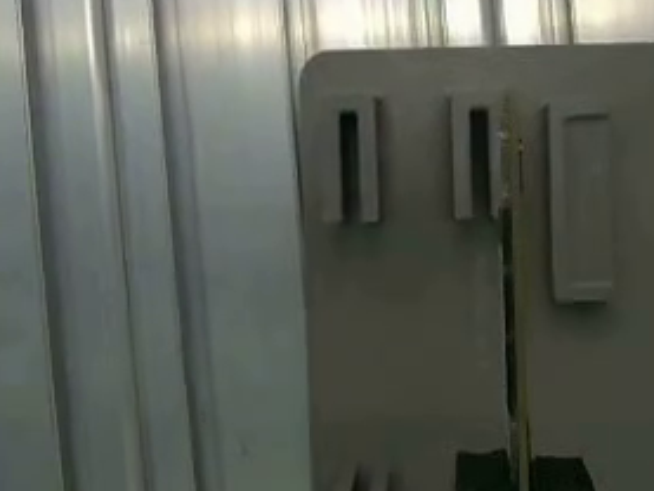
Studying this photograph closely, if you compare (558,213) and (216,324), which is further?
(216,324)

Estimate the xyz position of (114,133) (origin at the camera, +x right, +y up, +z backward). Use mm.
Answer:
(-64, 35, -296)

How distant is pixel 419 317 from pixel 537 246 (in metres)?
0.041

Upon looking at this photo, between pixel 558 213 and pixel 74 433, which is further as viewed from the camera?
pixel 74 433

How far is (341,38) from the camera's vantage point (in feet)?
0.932

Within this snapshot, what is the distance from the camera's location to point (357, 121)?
0.258m

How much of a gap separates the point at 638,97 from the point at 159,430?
0.582 feet

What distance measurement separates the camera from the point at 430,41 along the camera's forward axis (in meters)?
0.282

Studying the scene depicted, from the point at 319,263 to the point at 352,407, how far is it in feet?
0.145

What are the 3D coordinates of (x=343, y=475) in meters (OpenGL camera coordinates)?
(0.006, -0.067, -0.286)

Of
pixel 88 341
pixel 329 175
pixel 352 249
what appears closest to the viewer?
pixel 329 175

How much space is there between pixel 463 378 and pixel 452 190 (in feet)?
0.185

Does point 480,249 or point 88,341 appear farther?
point 88,341

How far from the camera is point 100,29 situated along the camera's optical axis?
29.3 centimetres

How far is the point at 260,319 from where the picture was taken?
29.5 centimetres

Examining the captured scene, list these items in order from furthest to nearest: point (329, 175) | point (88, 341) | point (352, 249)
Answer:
point (88, 341) → point (352, 249) → point (329, 175)

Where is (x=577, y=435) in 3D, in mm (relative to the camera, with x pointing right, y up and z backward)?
(75, -57, -279)

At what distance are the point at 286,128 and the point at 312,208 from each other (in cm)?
2.7

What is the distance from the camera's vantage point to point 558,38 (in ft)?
0.906

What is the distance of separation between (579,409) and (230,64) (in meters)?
0.148

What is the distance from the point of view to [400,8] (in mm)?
281

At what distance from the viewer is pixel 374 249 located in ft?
0.923

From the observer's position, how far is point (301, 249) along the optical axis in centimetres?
29.0
